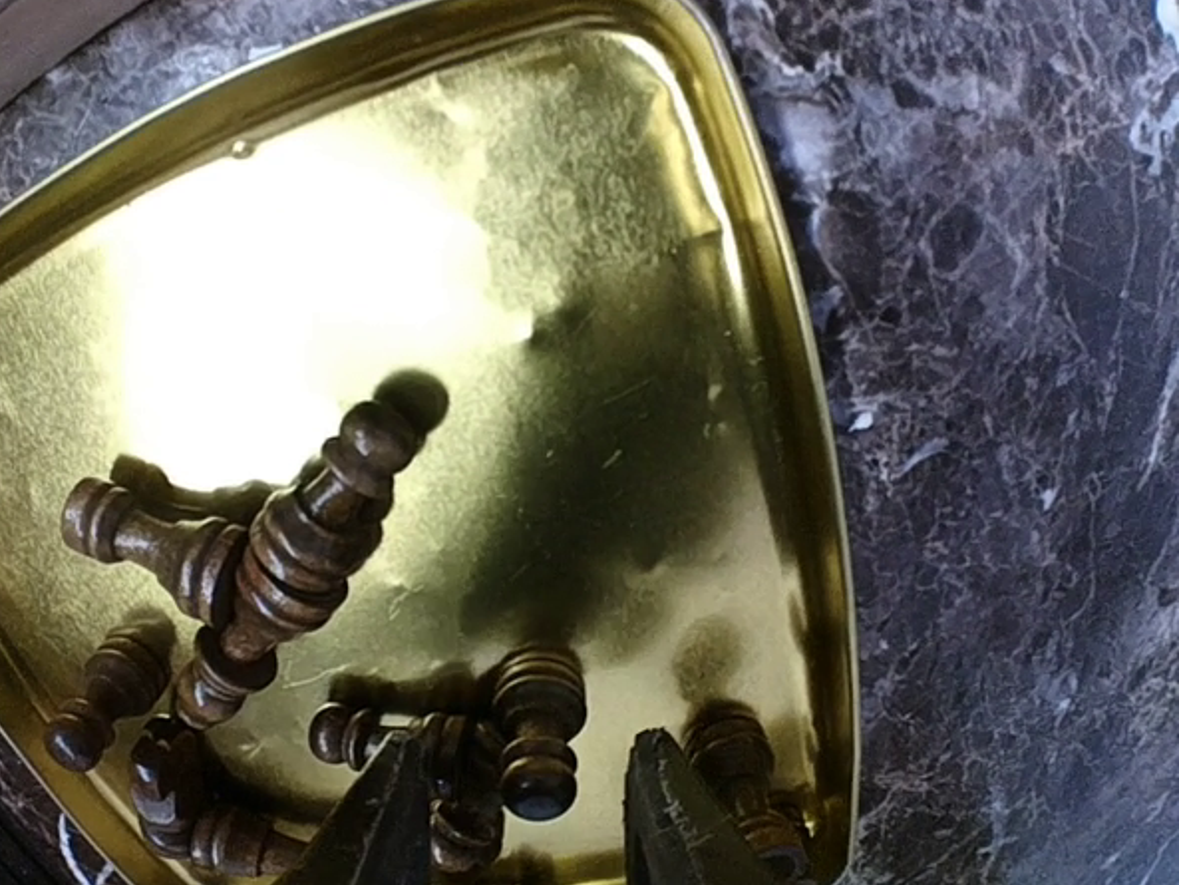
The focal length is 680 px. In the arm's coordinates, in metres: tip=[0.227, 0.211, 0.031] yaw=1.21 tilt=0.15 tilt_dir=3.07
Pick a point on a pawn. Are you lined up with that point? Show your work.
Pawn: at (539, 693)
Where the gripper would land: (527, 763)
Gap right in the image ≈ 0.002 m
Gap up in the image ≈ 0.004 m
Image right, in the arm's axes = (cos(yaw), sin(yaw)) = (cos(1.21), sin(1.21)) = (0.353, 0.936)
Image up, in the arm's axes = (-sin(yaw), cos(yaw)) = (-0.936, 0.353)
Move = gap right · image right + gap up · image up = 0.002 · (0.353, 0.936) + 0.004 · (-0.936, 0.353) = (-0.003, 0.003) m
Goal = tip + move = (0.227, 0.211) + (-0.003, 0.003) = (0.224, 0.214) m
Length of the move = √((-0.003)² + 0.003²) = 0.004 m
Lined up (within 0.02 m)? 0.004 < 0.02, so yes
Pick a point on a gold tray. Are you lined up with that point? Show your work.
Gold tray: at (500, 187)
Where the gripper would land: (527, 763)
Gap right in the image ≈ -0.003 m
Gap up in the image ≈ 0.080 m
Image right, in the arm's axes = (cos(yaw), sin(yaw)) = (cos(1.21), sin(1.21)) = (0.353, 0.936)
Image up, in the arm's axes = (-sin(yaw), cos(yaw)) = (-0.936, 0.353)
Move = gap right · image right + gap up · image up = -0.003 · (0.353, 0.936) + 0.080 · (-0.936, 0.353) = (-0.076, 0.025) m
Goal = tip + move = (0.227, 0.211) + (-0.076, 0.025) = (0.151, 0.236) m
Length of the move = √((-0.076)² + 0.025²) = 0.080 m
Lined up (within 0.02 m)? 0.080 ≥ 0.02, so no
